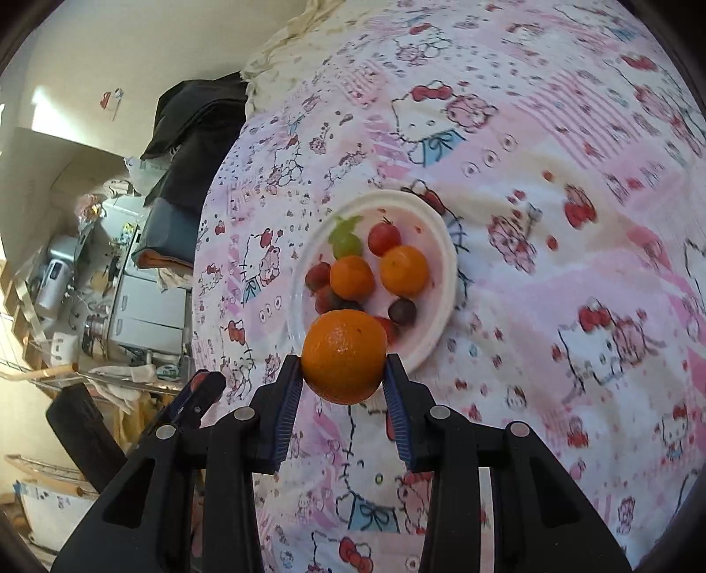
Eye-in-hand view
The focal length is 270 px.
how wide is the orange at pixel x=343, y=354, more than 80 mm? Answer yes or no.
no

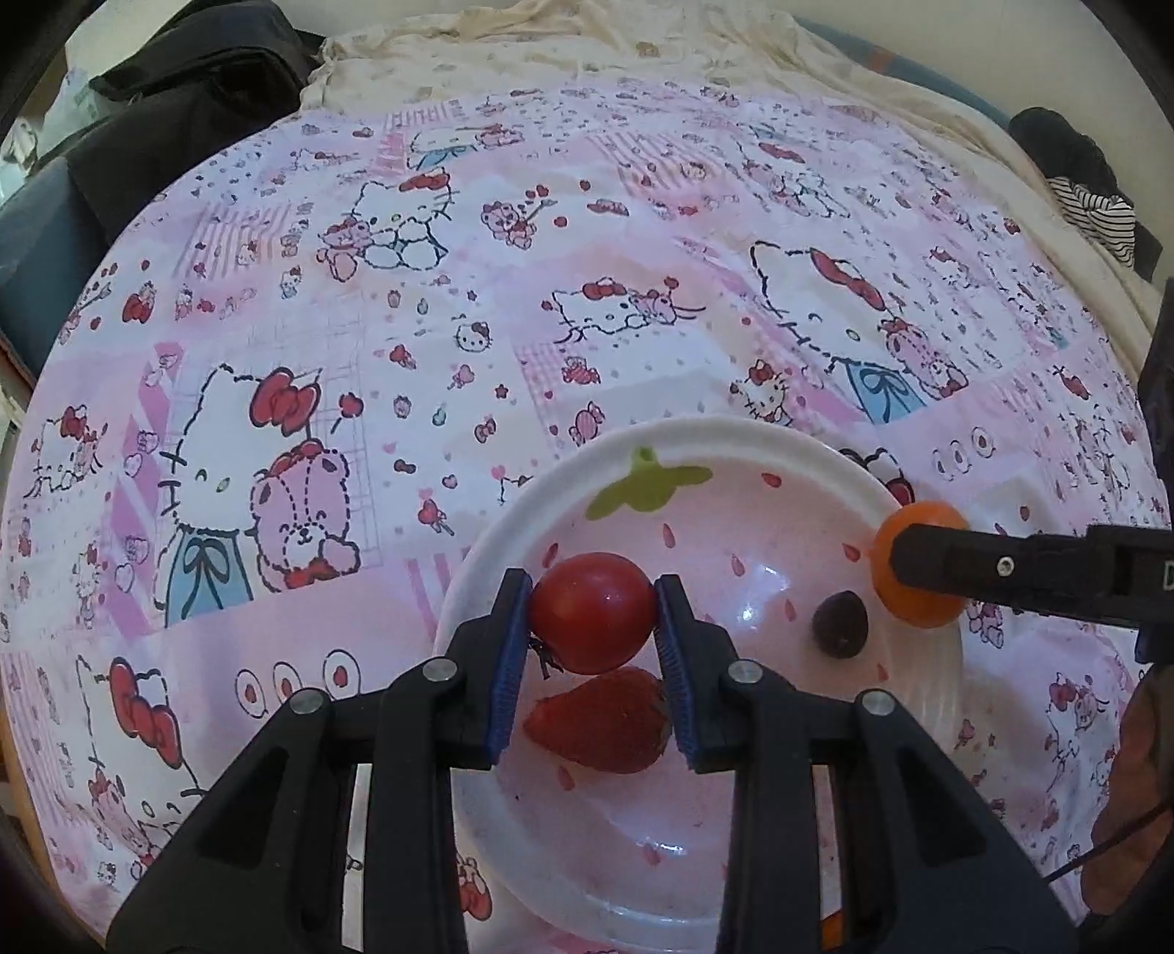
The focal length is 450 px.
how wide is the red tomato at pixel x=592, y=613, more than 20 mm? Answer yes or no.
yes

